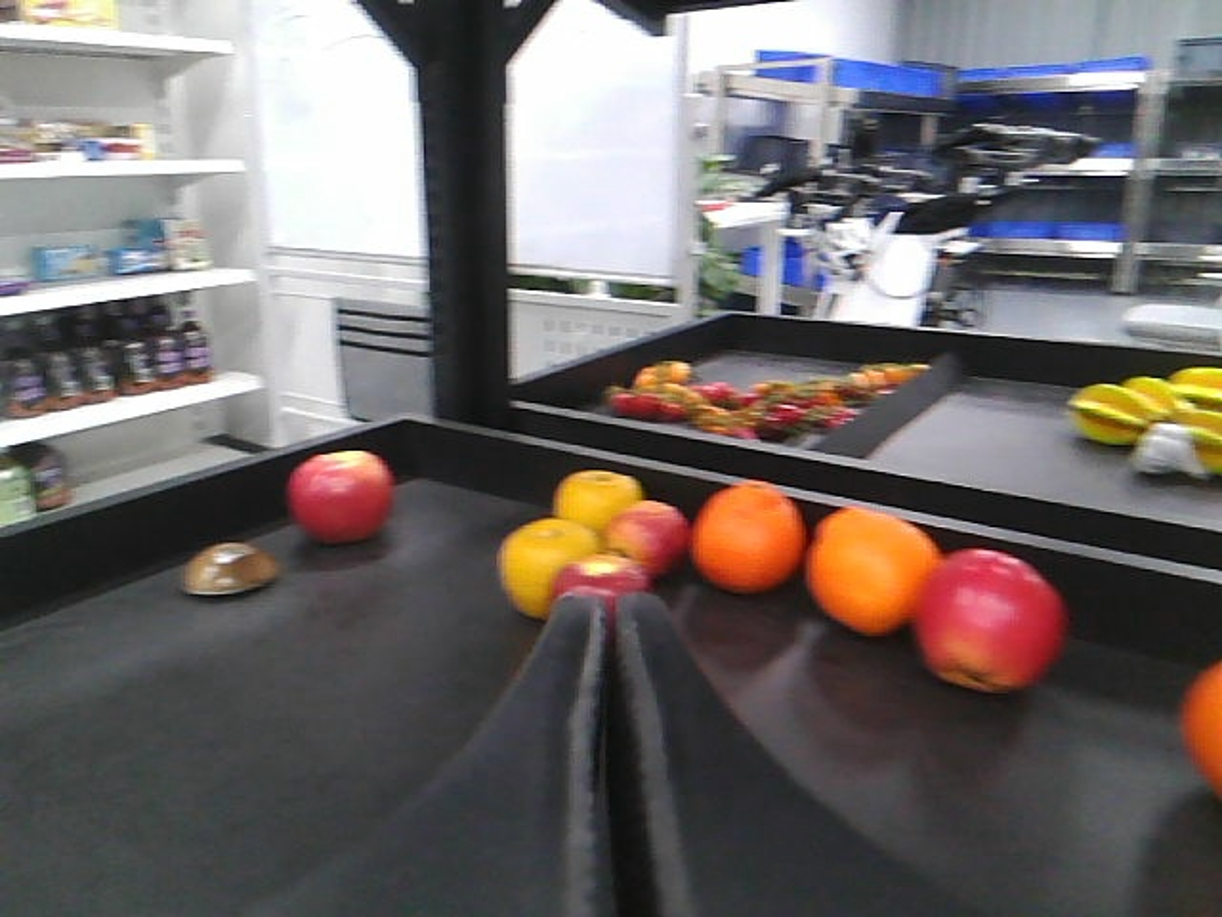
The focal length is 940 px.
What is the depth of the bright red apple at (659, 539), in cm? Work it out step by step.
Real span ≈ 6.7 cm
Edge pixels: (618, 515), (683, 553)
Span in the image = √((683 - 618)² + (553 - 515)²) = 75 px
Distance = focal length × real span / span in the image = 940 × 6.7 / 75 = 84.0 cm
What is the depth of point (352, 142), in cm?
207.8
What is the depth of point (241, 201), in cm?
278.4
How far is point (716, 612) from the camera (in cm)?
78.4
